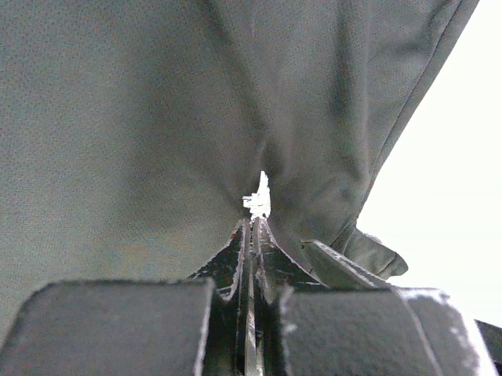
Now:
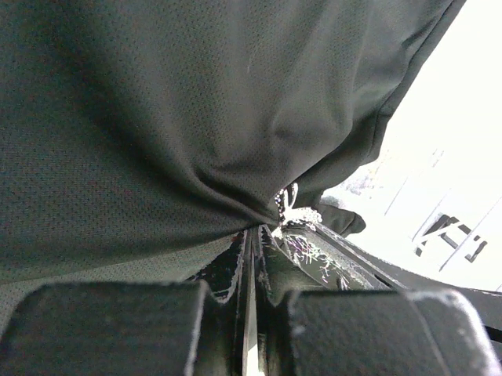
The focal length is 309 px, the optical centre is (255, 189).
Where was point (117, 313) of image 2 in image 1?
on the gripper
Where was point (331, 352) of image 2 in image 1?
on the gripper
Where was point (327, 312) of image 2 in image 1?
on the gripper
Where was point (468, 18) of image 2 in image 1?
out of view
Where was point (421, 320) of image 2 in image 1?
on the gripper
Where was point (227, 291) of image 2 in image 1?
on the gripper
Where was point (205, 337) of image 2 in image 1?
on the gripper
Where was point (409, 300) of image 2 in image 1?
on the gripper
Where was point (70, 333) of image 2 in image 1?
on the gripper
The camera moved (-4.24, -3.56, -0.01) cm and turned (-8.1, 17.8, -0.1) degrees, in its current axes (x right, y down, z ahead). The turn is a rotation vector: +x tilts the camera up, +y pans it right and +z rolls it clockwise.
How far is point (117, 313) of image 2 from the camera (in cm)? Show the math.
Same point in image 1: it moves with the camera, so can't triangulate
Estimated depth ≈ 3.2 cm
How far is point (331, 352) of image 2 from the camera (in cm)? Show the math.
Same point in image 1: it moves with the camera, so can't triangulate
Estimated depth ≈ 3.0 cm
